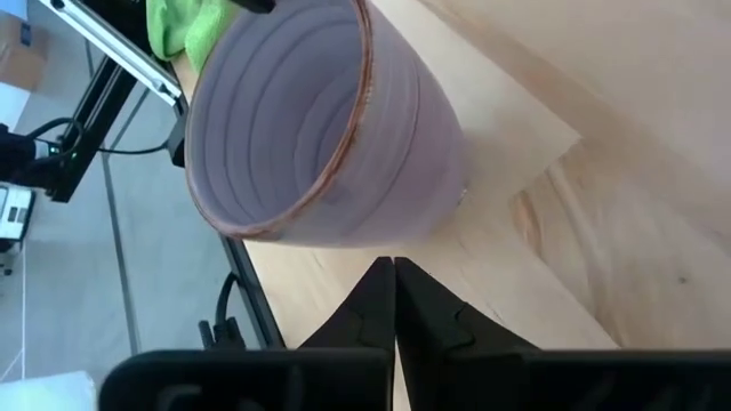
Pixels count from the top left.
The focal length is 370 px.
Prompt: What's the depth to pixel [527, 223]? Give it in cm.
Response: 15.7 cm.

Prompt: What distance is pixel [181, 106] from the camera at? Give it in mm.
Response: 357 mm.

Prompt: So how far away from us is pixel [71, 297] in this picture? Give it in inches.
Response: 98.1 in.

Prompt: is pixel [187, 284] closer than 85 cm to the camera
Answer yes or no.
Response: No.

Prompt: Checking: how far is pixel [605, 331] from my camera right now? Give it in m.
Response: 0.135 m.

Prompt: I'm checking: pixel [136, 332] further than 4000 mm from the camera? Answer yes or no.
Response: No.

